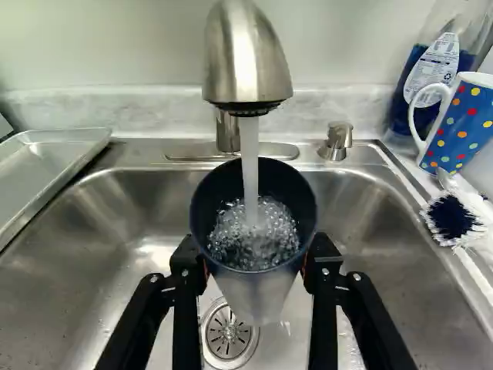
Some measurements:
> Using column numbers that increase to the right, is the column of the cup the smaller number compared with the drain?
No
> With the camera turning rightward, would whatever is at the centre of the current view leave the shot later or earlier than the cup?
Earlier
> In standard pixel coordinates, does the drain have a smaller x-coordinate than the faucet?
Yes
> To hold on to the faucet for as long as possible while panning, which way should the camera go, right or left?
Right
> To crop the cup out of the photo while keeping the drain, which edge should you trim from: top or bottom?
Top
